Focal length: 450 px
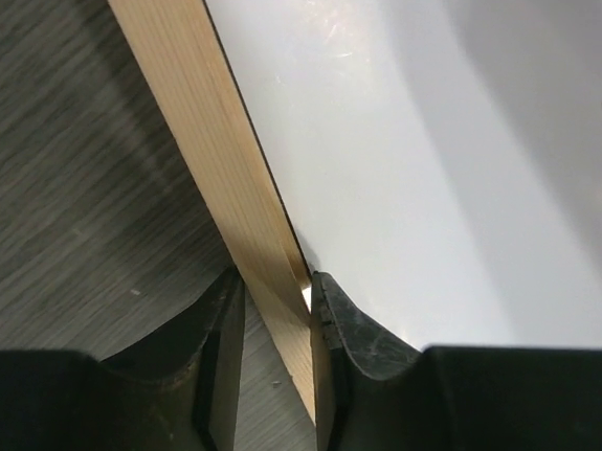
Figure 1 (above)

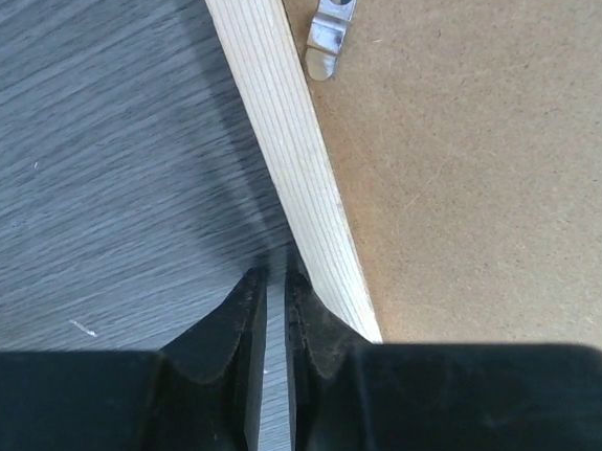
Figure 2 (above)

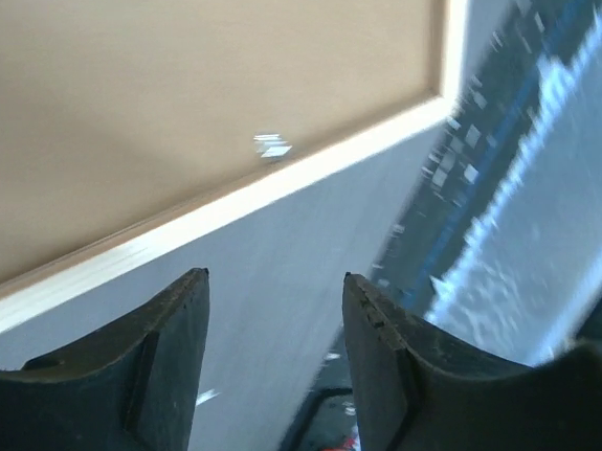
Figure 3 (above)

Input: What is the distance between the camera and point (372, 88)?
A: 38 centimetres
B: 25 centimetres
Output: B
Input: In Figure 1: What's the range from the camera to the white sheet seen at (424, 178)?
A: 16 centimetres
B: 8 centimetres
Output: A
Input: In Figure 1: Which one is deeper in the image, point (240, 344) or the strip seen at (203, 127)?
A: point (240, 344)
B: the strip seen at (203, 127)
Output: A
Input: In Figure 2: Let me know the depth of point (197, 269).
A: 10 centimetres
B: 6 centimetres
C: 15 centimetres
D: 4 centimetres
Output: C
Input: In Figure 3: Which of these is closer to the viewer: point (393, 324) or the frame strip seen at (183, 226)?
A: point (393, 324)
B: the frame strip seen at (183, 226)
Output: A
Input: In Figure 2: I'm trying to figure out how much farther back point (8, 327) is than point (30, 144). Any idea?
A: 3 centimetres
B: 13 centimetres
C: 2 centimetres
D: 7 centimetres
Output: A
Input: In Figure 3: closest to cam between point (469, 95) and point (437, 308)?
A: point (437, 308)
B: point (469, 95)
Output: B
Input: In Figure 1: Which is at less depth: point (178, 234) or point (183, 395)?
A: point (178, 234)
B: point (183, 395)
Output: B
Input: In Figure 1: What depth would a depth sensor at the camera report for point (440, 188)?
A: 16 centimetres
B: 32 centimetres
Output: A
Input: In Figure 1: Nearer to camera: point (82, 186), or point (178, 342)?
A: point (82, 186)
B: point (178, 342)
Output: B
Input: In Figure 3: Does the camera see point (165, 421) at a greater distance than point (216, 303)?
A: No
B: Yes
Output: A
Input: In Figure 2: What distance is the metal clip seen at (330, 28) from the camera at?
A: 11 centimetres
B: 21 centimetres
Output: A
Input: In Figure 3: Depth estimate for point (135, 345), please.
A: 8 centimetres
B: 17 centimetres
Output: A
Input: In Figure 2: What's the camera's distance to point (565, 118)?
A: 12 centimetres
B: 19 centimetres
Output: A
